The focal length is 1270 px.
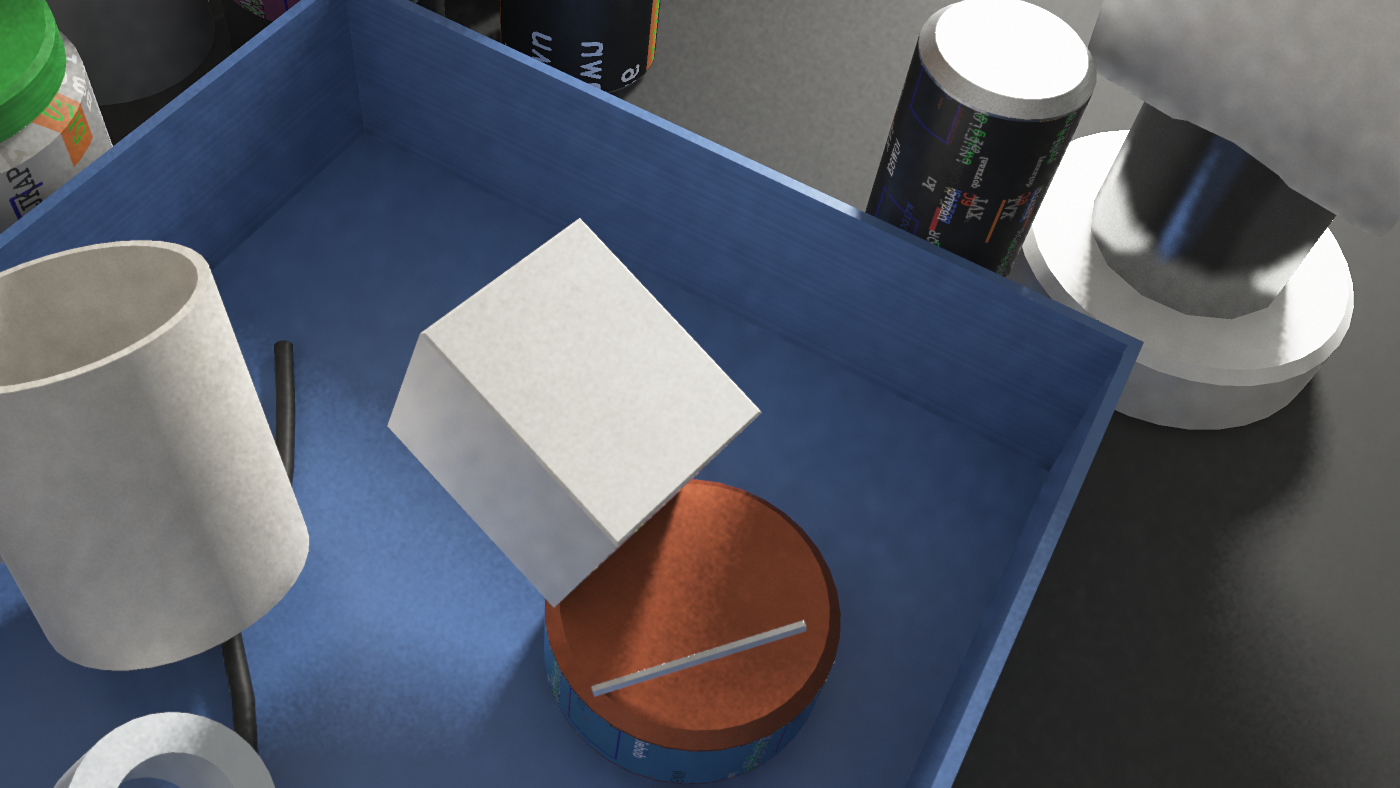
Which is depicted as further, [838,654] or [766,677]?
[838,654]

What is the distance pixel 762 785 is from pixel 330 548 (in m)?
0.151

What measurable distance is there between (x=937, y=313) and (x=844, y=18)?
0.729 feet

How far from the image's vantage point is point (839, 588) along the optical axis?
16.05 inches

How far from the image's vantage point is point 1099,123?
560 mm

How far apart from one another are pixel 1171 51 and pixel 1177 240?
0.074 m

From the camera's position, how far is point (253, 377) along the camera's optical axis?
43.0 centimetres

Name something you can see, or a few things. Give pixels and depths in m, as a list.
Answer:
- box (564, 408): 0.308 m

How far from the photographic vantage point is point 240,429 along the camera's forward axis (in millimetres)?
328

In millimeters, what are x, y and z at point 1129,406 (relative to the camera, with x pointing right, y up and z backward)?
(154, -4, -457)

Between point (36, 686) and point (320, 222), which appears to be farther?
point (320, 222)

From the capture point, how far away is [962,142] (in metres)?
0.368

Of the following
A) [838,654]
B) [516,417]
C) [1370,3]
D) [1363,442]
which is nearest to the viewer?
[516,417]

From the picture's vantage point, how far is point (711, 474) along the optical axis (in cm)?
42.8

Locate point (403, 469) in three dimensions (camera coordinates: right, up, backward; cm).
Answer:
(-9.7, -2.5, -41.6)

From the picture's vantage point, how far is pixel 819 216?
0.412m

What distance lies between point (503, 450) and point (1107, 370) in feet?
0.643

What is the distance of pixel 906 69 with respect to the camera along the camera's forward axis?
567 millimetres
